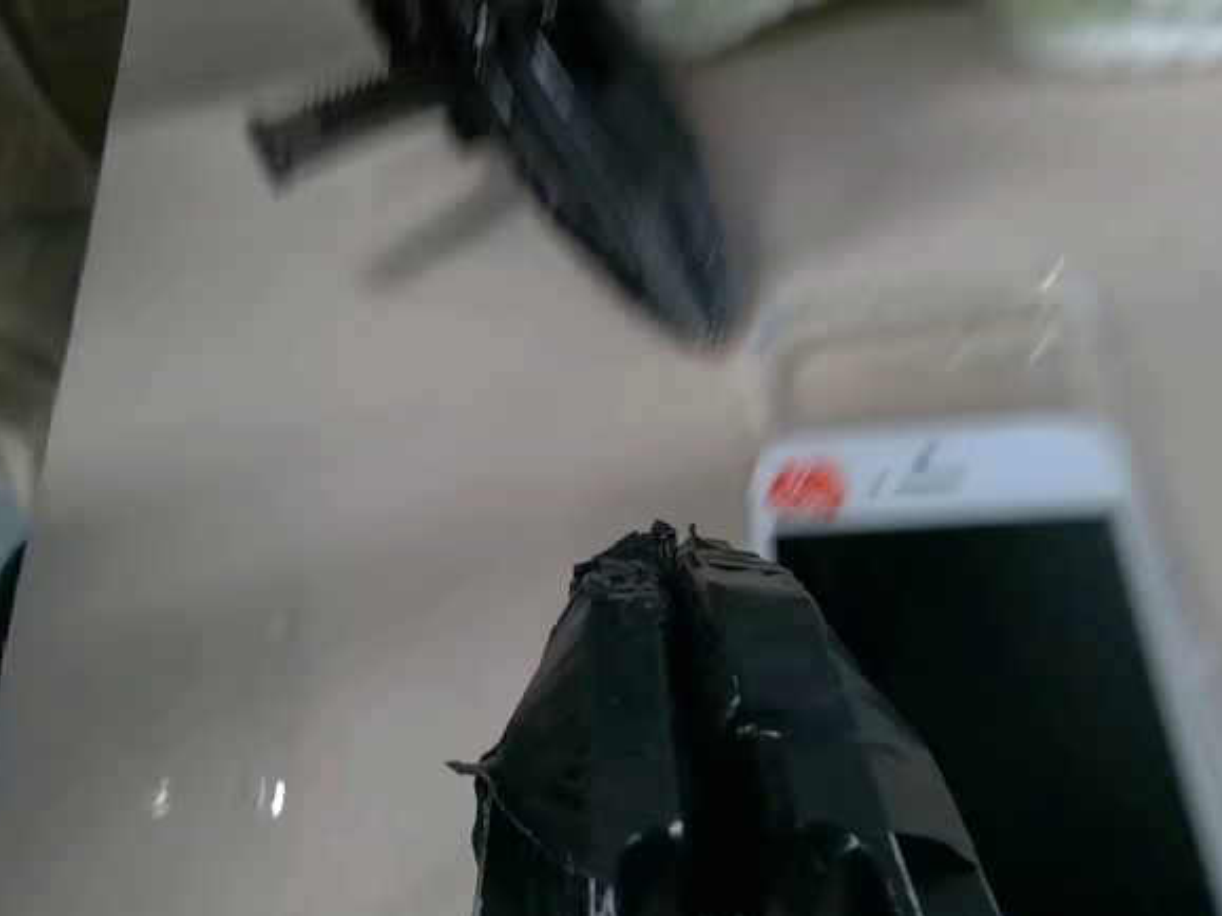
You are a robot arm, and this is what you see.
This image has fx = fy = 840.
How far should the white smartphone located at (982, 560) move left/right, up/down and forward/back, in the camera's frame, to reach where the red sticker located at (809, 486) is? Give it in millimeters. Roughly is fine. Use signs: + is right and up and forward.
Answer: [-24, 12, 15]
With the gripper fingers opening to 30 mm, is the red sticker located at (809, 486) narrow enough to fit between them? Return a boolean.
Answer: True
